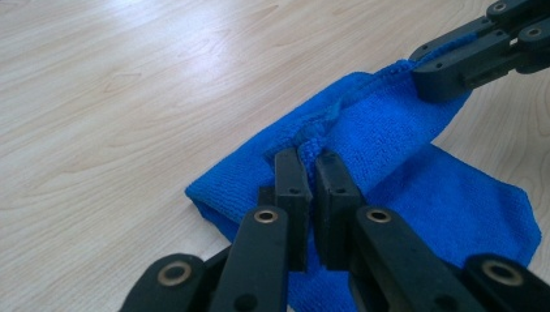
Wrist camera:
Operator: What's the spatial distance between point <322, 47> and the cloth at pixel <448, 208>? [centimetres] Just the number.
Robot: 18.1
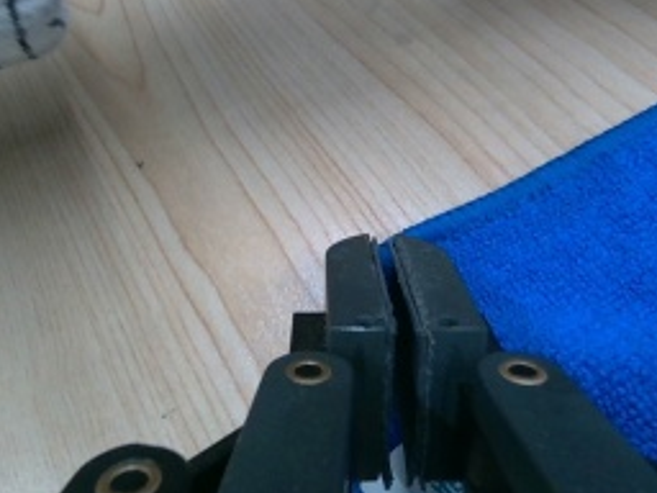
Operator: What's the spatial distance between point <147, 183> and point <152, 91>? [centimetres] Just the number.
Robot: 3.3
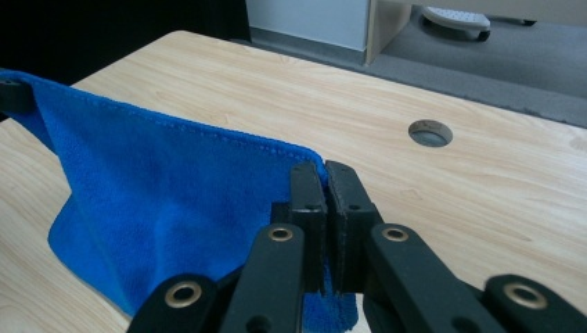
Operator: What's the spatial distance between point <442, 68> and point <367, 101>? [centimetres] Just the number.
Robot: 131.5
